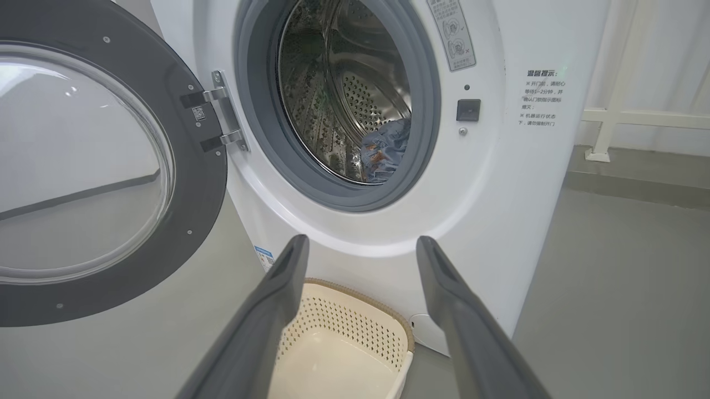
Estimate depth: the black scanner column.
not in the image
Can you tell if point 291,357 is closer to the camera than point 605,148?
yes
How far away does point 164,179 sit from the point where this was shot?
~43.7 cm
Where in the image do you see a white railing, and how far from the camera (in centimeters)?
610,117, 86.5 cm
